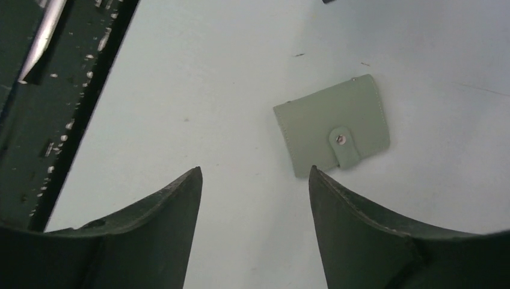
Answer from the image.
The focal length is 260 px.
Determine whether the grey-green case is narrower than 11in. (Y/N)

Y

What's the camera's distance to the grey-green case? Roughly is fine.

~10in

